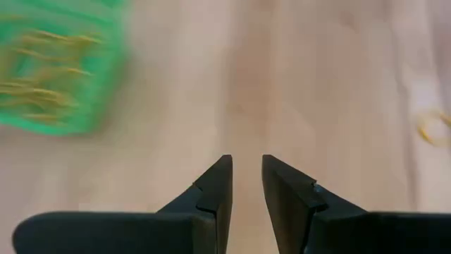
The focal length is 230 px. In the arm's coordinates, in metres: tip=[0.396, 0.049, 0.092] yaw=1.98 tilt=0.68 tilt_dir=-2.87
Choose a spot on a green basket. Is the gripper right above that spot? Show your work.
Green basket: pixel (60, 17)
Where the gripper would land: (227, 185)
Offset right in the image: about -0.154 m
Offset up in the image: about 0.144 m
Image right, in the arm's axes = (cos(yaw), sin(yaw)) = (cos(1.98), sin(1.98)) = (-0.398, 0.917)
Image up, in the arm's axes = (-sin(yaw), cos(yaw)) = (-0.917, -0.398)
Move = offset right * image right + offset up * image up = -0.154 * (-0.398, 0.917) + 0.144 * (-0.917, -0.398) = (-0.071, -0.199) m
Goal = tip + move = (0.396, 0.049) + (-0.071, -0.199) = (0.325, -0.150) m
Distance to move = sqrt((-0.071)^2 + (-0.199)^2) = 0.211 m
Lined up (within 0.02 m)? 0.211 >= 0.02, so no
